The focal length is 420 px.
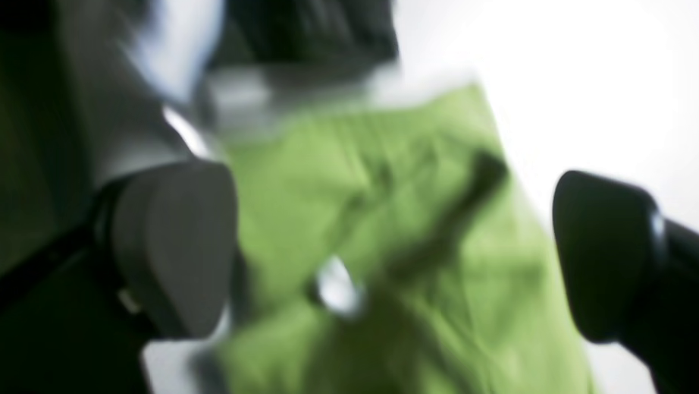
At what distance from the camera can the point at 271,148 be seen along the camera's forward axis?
0.20 metres

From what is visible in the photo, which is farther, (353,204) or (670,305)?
(353,204)

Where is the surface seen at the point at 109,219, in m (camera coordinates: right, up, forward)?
(-0.035, -0.003, 0.066)

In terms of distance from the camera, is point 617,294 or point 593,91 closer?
point 617,294

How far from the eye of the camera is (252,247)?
19.9 cm

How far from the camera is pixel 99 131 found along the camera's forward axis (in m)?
0.21

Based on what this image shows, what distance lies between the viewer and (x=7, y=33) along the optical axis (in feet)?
2.83

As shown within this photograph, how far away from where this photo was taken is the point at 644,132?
0.669 feet

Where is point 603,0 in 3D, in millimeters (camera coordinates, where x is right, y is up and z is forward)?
(128, 99, 203)

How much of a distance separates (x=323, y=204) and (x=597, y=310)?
145mm

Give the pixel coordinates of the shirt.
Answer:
[408,349]

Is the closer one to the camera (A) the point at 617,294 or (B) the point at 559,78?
(A) the point at 617,294

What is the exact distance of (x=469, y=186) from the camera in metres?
0.20

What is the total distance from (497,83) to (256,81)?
0.383 ft

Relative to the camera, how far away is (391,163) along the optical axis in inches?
7.99

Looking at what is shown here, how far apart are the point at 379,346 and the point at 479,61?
5.74 inches

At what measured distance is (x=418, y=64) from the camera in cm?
20.5

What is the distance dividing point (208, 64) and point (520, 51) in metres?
0.15
